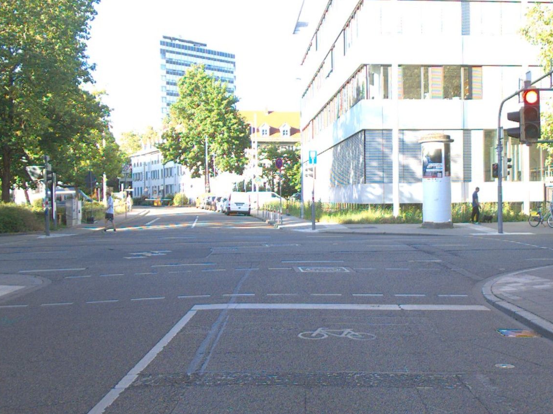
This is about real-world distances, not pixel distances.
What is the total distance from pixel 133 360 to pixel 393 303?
495 cm

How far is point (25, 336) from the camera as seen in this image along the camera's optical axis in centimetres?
985

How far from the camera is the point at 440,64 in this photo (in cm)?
4685

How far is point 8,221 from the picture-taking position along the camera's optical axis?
36576 mm

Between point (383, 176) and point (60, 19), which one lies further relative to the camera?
point (383, 176)

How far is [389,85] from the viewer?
46948 mm

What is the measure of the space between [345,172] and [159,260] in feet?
120

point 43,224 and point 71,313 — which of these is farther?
point 43,224

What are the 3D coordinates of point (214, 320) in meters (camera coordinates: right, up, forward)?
(-0.78, -1.38, 10.12)

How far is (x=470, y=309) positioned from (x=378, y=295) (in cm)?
199

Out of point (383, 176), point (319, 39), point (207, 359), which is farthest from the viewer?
point (319, 39)

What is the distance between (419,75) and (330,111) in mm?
13589

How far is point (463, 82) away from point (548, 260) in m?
32.4

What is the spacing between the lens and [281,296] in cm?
1237

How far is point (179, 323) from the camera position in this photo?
32.9 feet

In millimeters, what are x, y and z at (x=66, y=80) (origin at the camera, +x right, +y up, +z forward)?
(-9359, 5396, 35994)

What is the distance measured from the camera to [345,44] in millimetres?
55391

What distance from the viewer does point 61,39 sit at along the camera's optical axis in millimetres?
32912

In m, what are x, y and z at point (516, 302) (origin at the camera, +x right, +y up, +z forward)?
(3.52, -1.34, 11.28)

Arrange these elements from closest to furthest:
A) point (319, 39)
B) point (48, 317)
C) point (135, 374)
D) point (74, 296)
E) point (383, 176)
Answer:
point (135, 374) → point (48, 317) → point (74, 296) → point (383, 176) → point (319, 39)

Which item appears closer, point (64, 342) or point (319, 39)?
point (64, 342)

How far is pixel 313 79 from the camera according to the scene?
259 feet

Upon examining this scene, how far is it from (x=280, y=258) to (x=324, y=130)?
53.1m
